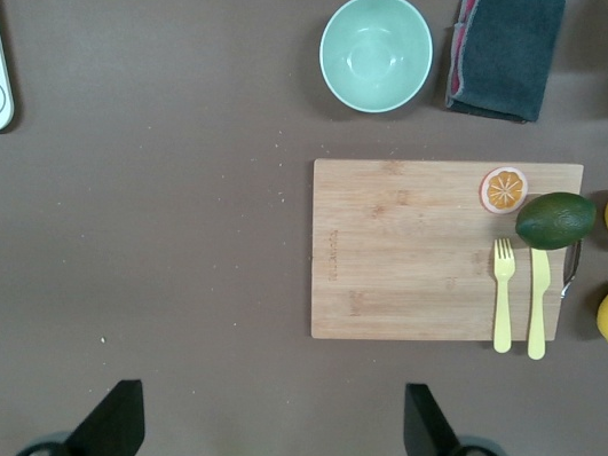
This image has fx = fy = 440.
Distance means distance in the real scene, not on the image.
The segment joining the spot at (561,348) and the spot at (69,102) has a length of 722 millimeters.
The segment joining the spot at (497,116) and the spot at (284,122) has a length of 258 millimeters.
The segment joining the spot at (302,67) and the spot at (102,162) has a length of 277 millimeters.
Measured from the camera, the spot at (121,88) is 537 millimeters away.
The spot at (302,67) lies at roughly 526 millimeters from the camera.
